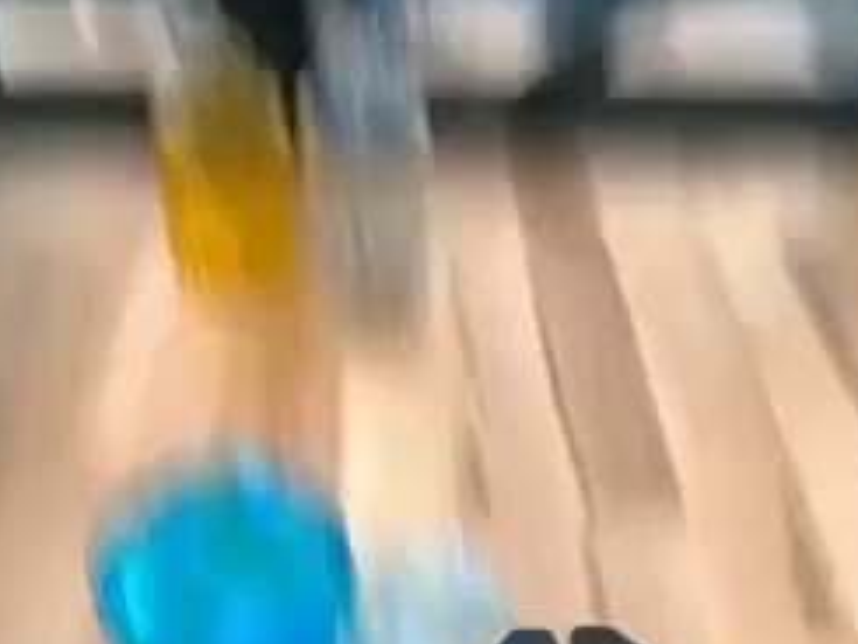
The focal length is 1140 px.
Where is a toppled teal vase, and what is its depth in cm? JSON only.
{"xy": [225, 561], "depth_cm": 29.7}
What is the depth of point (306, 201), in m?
0.537
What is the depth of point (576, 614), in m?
0.405
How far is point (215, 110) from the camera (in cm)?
51.1
